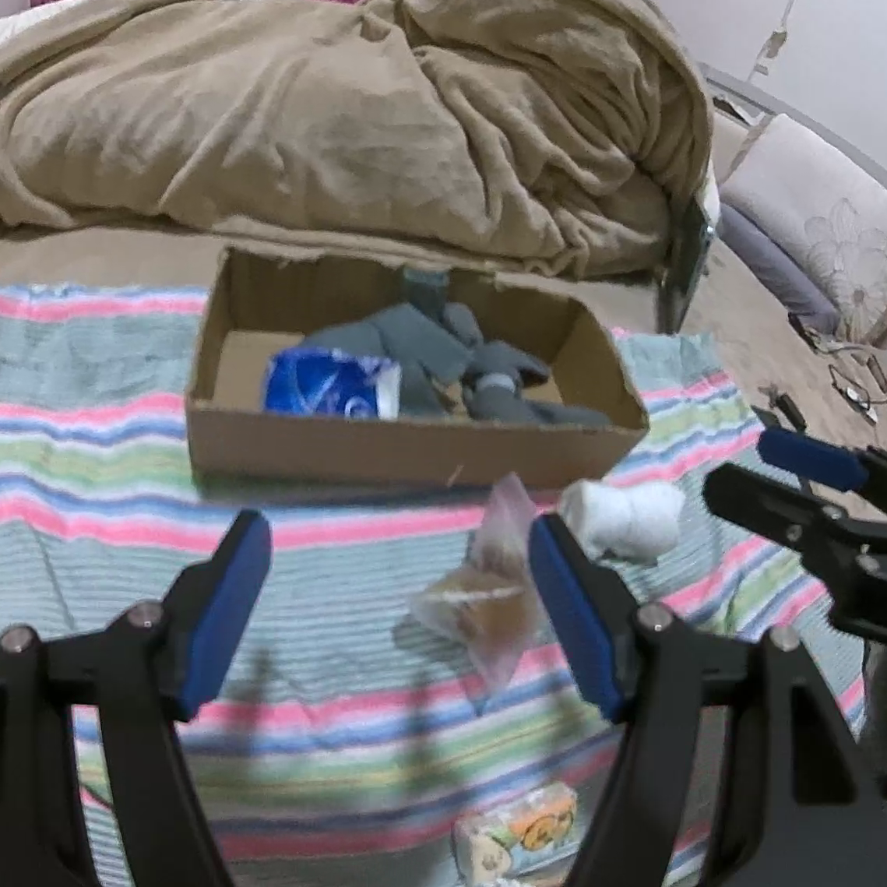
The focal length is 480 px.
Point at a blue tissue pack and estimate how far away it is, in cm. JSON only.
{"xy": [332, 386], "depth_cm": 25.2}
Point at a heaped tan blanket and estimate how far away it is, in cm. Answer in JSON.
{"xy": [282, 107], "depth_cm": 38.7}
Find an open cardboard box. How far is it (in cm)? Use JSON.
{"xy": [399, 456], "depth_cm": 23.9}
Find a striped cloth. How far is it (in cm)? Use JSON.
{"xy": [9, 483], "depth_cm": 19.8}
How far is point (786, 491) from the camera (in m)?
0.110
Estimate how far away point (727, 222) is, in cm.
107.8
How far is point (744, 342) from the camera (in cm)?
64.1
